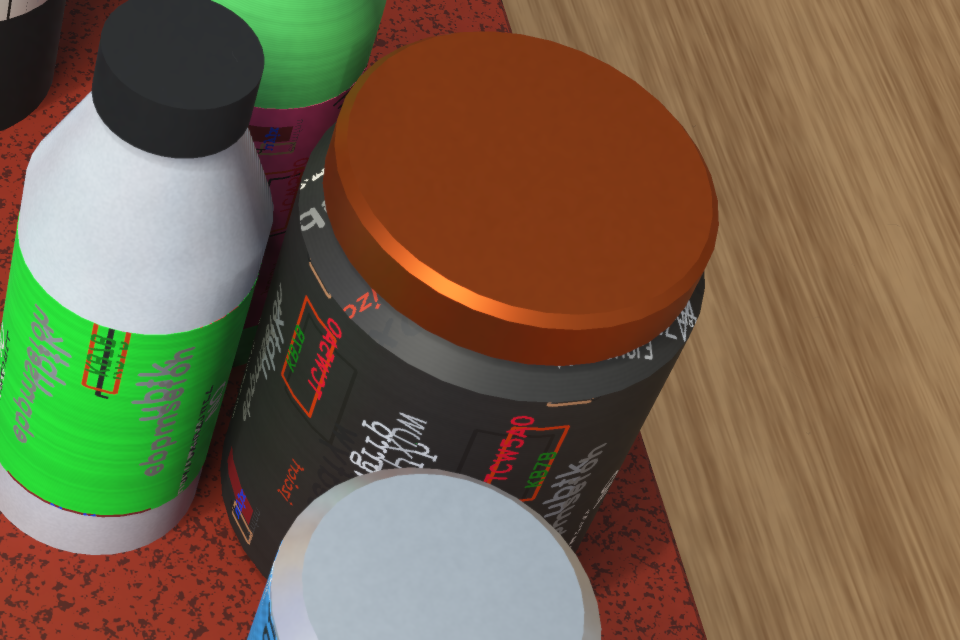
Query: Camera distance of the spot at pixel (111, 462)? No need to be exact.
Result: About 0.47 m
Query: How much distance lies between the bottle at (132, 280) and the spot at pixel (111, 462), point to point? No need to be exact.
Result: About 0.06 m
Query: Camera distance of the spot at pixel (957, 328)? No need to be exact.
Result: About 1.56 m
